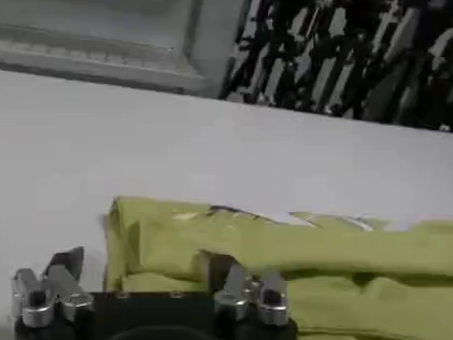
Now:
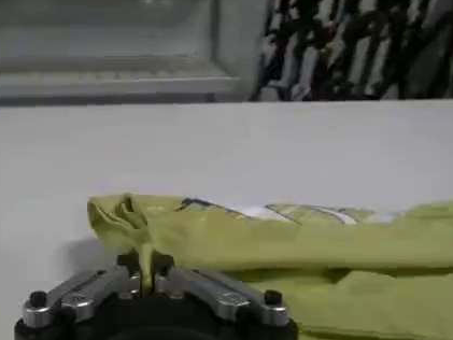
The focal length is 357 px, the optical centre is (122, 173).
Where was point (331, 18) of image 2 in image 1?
[302, 35]
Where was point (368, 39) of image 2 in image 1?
[333, 61]
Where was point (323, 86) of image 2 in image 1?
[285, 100]
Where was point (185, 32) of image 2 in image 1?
[164, 25]
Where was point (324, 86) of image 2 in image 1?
[286, 100]
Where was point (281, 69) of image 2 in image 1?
[251, 76]
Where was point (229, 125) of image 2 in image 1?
[183, 117]
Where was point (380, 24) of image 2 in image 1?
[346, 48]
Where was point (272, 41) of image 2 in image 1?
[244, 48]
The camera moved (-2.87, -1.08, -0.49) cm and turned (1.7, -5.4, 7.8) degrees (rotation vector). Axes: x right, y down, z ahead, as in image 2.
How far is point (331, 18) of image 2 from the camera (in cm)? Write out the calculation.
Same point in image 1: (302, 35)
Lens distortion: small
With the camera's turn undone = (302, 35) rotated by (-1.7, 5.4, -7.8) degrees = (323, 14)
Disparity in x = 323 - 331 = -8 px, too small to triangulate
Depth by eye ≈ 100.1 cm
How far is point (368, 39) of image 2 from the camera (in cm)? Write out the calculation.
Same point in image 1: (333, 61)
Lens distortion: small
With the camera's turn undone = (333, 61) rotated by (-1.7, 5.4, -7.8) degrees = (361, 35)
Disparity in x = 361 - 368 = -7 px, too small to triangulate
Depth by eye ≈ 116.5 cm
